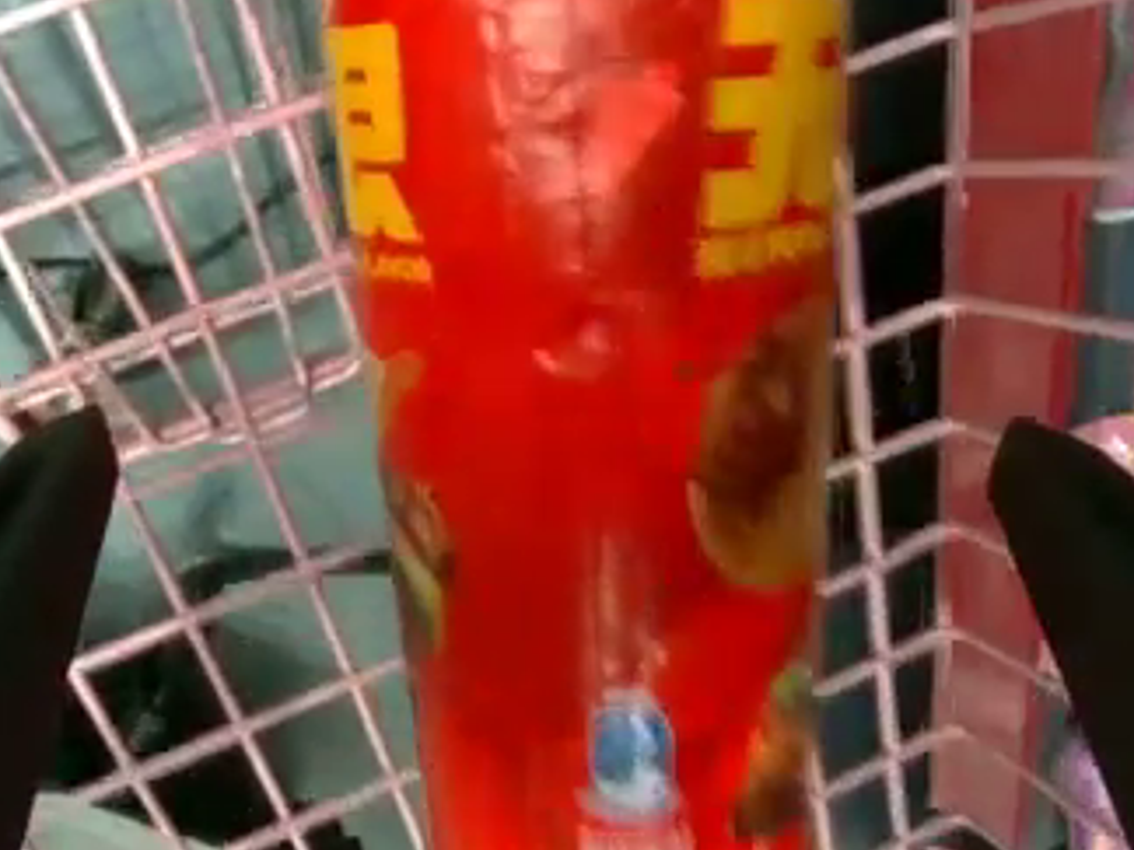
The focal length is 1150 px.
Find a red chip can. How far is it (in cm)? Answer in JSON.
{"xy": [582, 379], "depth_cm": 13.1}
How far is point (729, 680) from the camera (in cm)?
15.1
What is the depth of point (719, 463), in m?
0.137
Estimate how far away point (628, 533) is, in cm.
13.9
